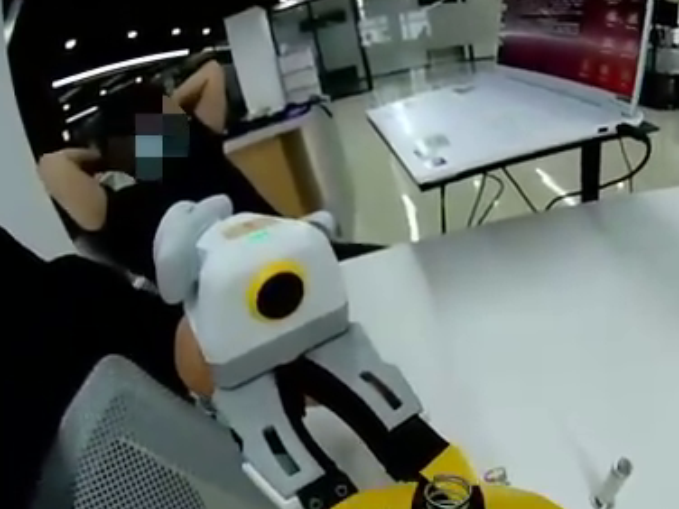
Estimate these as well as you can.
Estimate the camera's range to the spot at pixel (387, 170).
The spot at pixel (387, 170) lies at roughly 3077 millimetres from the camera.

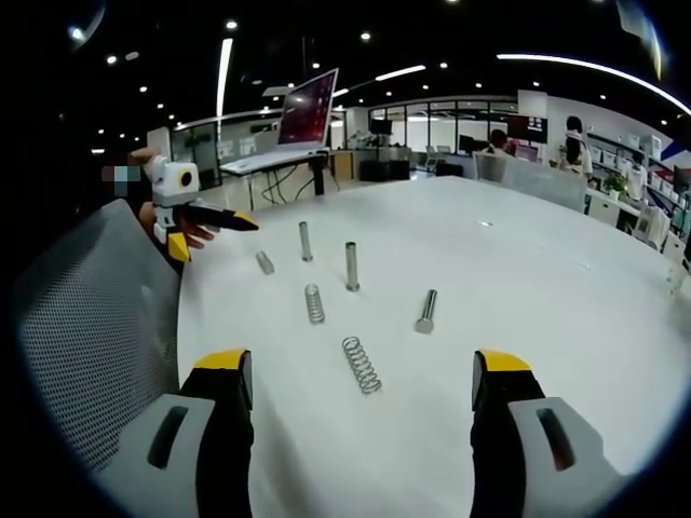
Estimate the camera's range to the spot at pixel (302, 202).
The spot at pixel (302, 202) lies at roughly 674 millimetres from the camera.

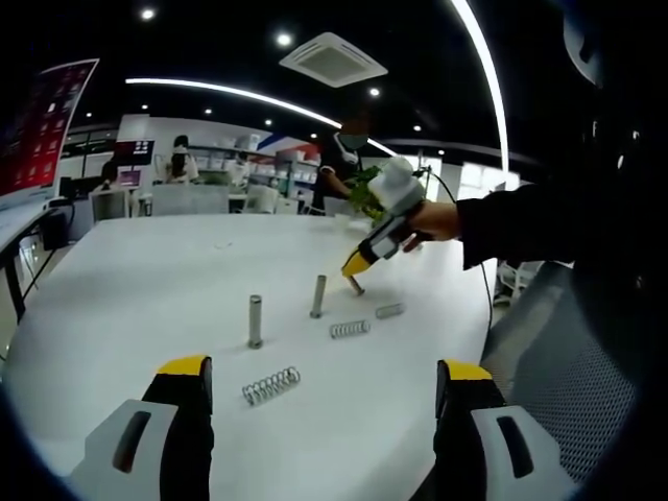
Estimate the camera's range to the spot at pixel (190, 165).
The spot at pixel (190, 165) lies at roughly 2020 millimetres from the camera.

